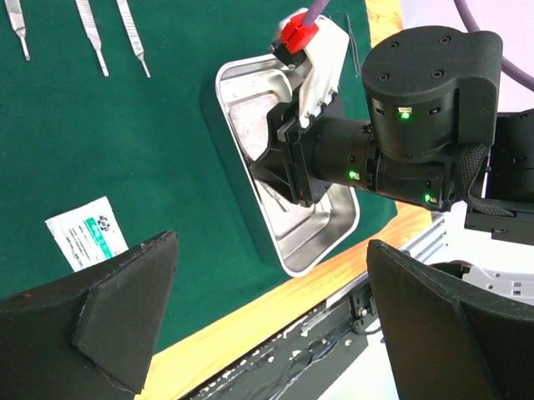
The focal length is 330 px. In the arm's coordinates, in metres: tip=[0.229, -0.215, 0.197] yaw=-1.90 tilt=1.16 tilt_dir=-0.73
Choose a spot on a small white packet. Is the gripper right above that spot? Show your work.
Small white packet: at (86, 232)
Where the gripper would land: (132, 242)
Error right in the image ~ -0.038 m
Error up in the image ~ 0.006 m
Image right, in the arm's axes = (cos(yaw), sin(yaw)) = (cos(-1.90), sin(-1.90)) = (-0.323, -0.946)
Image up, in the arm's axes = (-sin(yaw), cos(yaw)) = (0.946, -0.323)
Move = error right * image right + error up * image up = -0.038 * (-0.323, -0.946) + 0.006 * (0.946, -0.323) = (0.018, 0.034) m
Goal = tip + move = (0.229, -0.215) + (0.018, 0.034) = (0.247, -0.181) m
Distance to move = sqrt(0.018**2 + 0.034**2) = 0.038 m
Lined up (within 0.02 m)? 0.038 >= 0.02, so no
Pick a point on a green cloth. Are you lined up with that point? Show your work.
Green cloth: at (86, 137)
Where the gripper would land: (132, 242)
Error right in the image ~ -0.045 m
Error up in the image ~ 0.084 m
Image right, in the arm's axes = (cos(yaw), sin(yaw)) = (cos(-1.90), sin(-1.90)) = (-0.323, -0.946)
Image up, in the arm's axes = (-sin(yaw), cos(yaw)) = (0.946, -0.323)
Move = error right * image right + error up * image up = -0.045 * (-0.323, -0.946) + 0.084 * (0.946, -0.323) = (0.094, 0.015) m
Goal = tip + move = (0.229, -0.215) + (0.094, 0.015) = (0.323, -0.200) m
Distance to move = sqrt(0.094**2 + 0.015**2) = 0.095 m
Lined up (within 0.02 m)? 0.095 >= 0.02, so no
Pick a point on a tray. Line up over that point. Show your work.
Tray: at (251, 85)
Where the gripper would land: (132, 242)
Error right in the image ~ 0.121 m
Error up in the image ~ 0.188 m
Image right, in the arm's axes = (cos(yaw), sin(yaw)) = (cos(-1.90), sin(-1.90)) = (-0.323, -0.946)
Image up, in the arm's axes = (-sin(yaw), cos(yaw)) = (0.946, -0.323)
Move = error right * image right + error up * image up = 0.121 * (-0.323, -0.946) + 0.188 * (0.946, -0.323) = (0.139, -0.175) m
Goal = tip + move = (0.229, -0.215) + (0.139, -0.175) = (0.368, -0.390) m
Distance to move = sqrt(0.139**2 + (-0.175)**2) = 0.223 m
Already lined up (within 0.02 m)? 0.223 >= 0.02, so no
